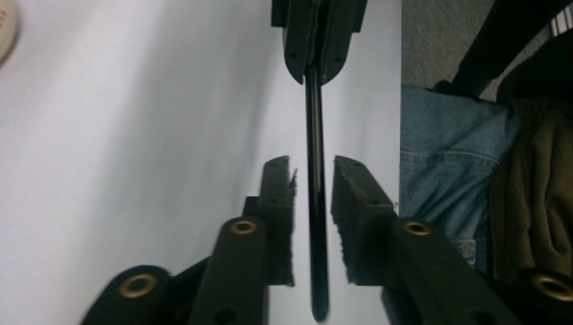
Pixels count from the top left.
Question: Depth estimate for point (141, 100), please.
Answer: 19.8 centimetres or so.

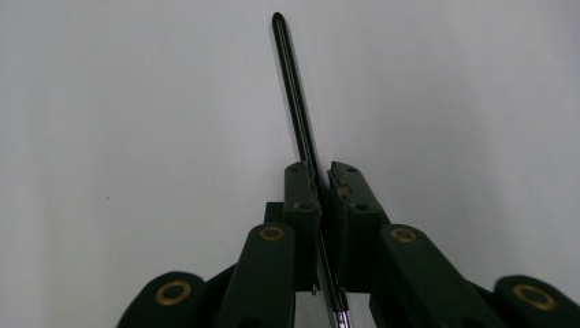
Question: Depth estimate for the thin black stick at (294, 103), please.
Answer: 10.1 centimetres or so.

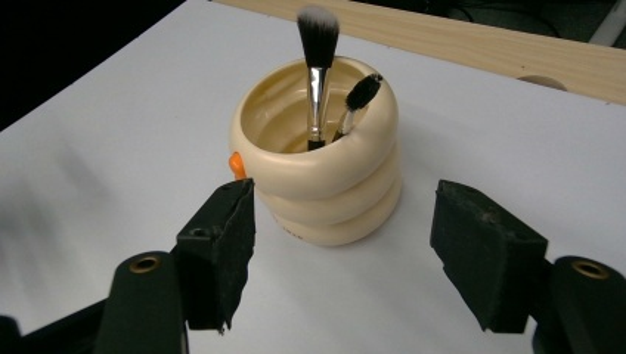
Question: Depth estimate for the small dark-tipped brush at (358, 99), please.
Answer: 15.8 centimetres or so.

